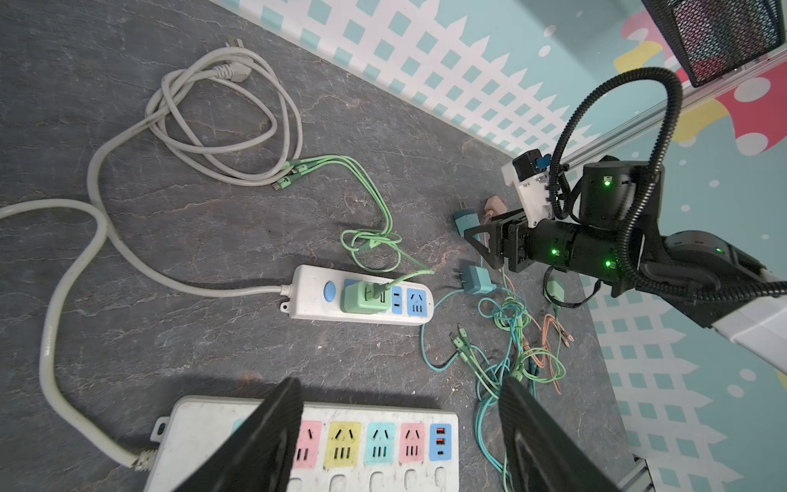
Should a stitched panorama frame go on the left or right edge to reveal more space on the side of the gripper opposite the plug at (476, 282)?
Left.
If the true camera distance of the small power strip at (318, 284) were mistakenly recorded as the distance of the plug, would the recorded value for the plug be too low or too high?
Too low.
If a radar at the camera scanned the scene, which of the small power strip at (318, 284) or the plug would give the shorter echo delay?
The small power strip.
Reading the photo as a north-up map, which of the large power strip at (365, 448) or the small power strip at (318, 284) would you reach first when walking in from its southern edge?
The large power strip.
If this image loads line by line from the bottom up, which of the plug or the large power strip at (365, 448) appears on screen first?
The large power strip.
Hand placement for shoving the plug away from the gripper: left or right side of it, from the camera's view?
Left.
